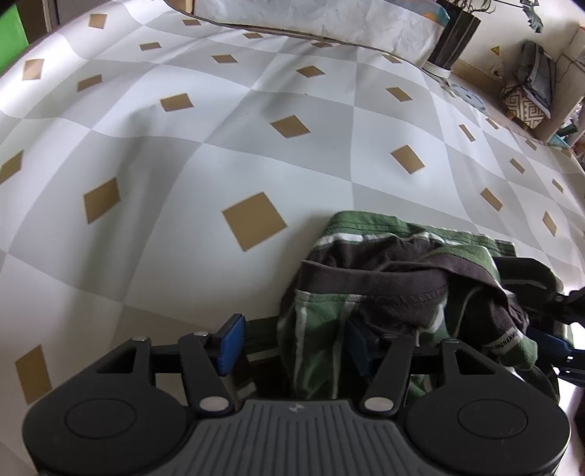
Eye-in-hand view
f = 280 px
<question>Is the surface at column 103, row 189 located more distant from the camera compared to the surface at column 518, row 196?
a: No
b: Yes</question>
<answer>a</answer>
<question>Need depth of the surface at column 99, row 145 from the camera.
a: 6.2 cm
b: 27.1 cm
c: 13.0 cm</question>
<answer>b</answer>
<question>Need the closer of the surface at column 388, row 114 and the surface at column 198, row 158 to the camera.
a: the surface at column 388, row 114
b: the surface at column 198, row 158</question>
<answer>b</answer>
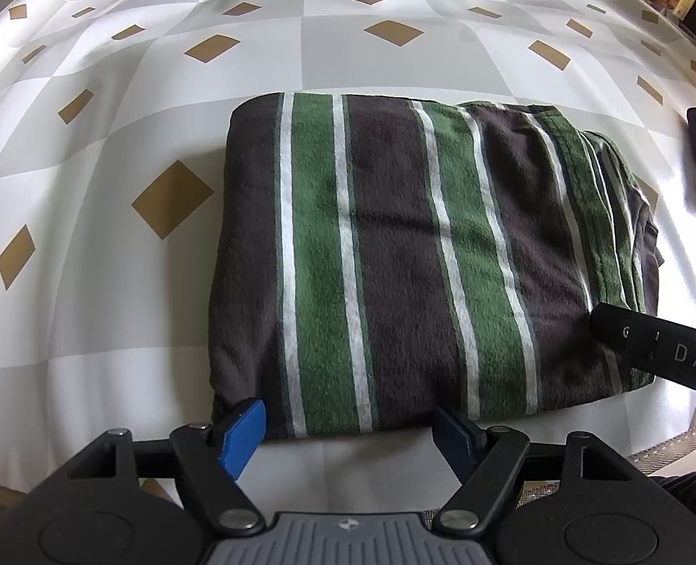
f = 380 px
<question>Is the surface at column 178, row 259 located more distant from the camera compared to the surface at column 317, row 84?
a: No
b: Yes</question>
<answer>a</answer>
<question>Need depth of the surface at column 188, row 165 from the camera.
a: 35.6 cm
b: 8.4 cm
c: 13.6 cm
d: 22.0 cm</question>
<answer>d</answer>
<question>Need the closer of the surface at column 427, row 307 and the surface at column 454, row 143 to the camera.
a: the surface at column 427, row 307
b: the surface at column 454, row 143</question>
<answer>a</answer>
